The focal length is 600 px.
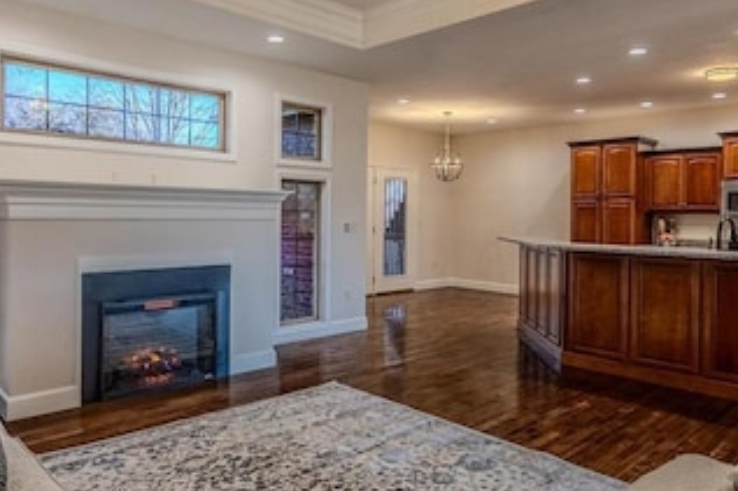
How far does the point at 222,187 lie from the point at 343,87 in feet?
6.19

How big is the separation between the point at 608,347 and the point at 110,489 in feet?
12.5

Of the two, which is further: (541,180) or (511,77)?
(541,180)

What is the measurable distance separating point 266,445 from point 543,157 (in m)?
7.76

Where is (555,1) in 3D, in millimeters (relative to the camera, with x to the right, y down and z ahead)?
(1298, -1709, 4087)

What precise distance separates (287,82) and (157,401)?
327cm

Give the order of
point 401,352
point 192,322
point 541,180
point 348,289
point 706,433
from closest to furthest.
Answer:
point 706,433
point 192,322
point 401,352
point 348,289
point 541,180

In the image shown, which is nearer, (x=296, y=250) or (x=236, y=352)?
(x=236, y=352)

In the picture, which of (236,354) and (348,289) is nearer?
(236,354)

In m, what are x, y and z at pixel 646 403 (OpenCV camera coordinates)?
(1.92, 1.08, 4.22)

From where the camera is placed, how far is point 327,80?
6.30 metres

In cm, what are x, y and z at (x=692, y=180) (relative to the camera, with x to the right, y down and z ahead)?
(434, -89, 798)

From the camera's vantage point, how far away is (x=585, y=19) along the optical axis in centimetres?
453

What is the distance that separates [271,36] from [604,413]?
385 cm

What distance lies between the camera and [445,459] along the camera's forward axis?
10.4 feet

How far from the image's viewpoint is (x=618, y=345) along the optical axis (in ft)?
16.2

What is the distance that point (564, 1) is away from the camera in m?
4.09

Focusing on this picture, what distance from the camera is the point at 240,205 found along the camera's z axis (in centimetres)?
514

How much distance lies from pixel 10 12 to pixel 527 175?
7806 millimetres

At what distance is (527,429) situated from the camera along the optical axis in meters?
3.67

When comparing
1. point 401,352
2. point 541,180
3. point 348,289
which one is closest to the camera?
point 401,352

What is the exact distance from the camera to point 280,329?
6139mm

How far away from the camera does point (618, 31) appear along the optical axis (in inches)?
190
